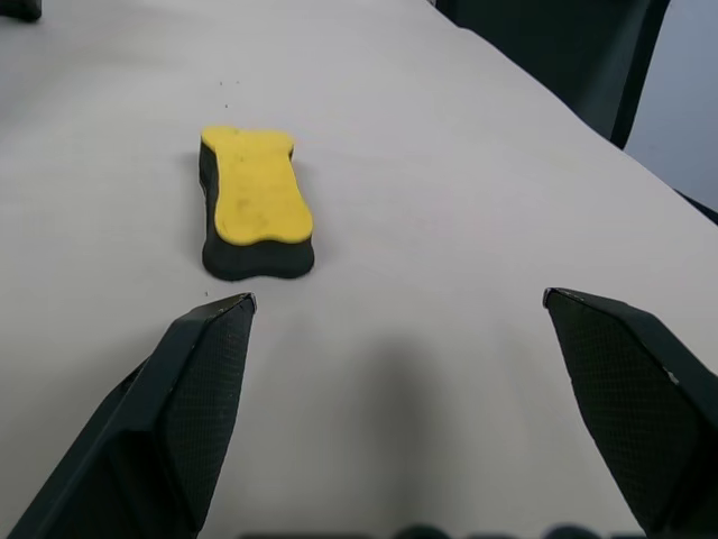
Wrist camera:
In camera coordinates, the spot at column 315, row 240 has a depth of 16.5 centimeters.
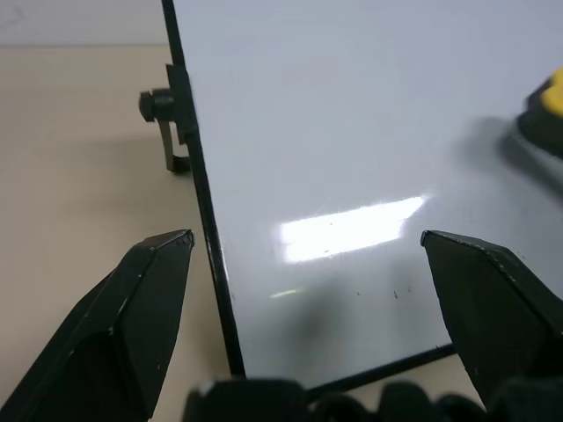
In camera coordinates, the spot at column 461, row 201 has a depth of 14.9 centimeters.
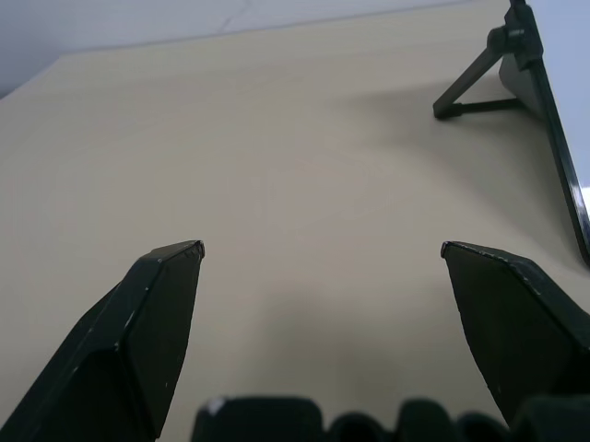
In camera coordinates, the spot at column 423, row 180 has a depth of 21.6 centimeters.
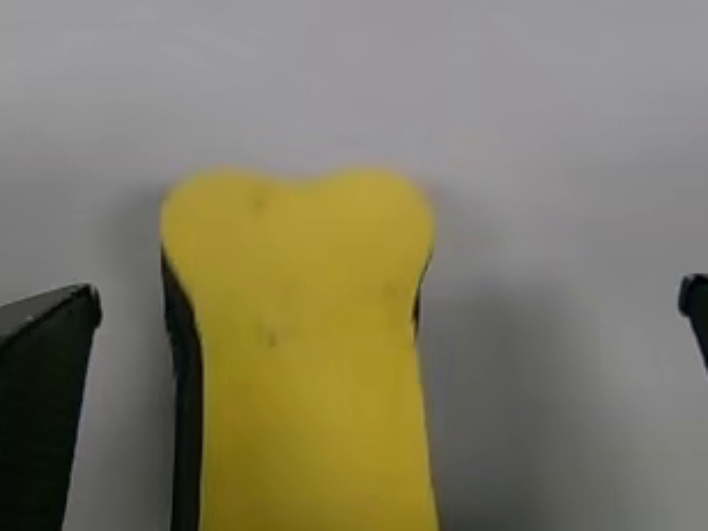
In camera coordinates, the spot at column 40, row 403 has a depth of 8.2 centimeters.
